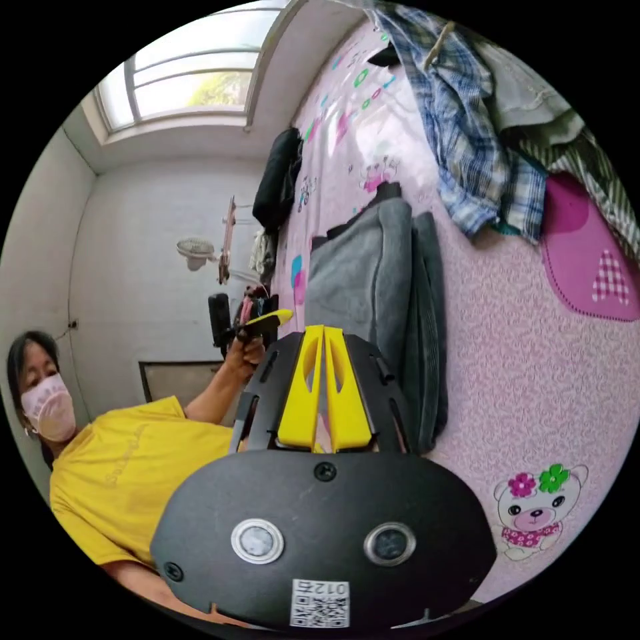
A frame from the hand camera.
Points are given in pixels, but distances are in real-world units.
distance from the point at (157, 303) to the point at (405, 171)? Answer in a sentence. The point at (405, 171) lies at a distance from the point at (157, 303) of about 2.523m.
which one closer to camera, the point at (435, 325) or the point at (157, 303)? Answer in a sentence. Weighing the point at (435, 325) against the point at (157, 303) for camera distance, the nearer is the point at (435, 325).
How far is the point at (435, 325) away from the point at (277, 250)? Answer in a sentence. Between the point at (435, 325) and the point at (277, 250), the distance is 1.306m.
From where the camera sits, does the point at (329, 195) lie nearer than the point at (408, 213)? no
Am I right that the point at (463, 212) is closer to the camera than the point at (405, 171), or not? yes
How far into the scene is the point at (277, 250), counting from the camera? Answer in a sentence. The point at (277, 250) sits 1.281m from the camera.
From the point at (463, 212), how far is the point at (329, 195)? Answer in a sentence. The point at (463, 212) and the point at (329, 195) sit about 0.455m from each other.
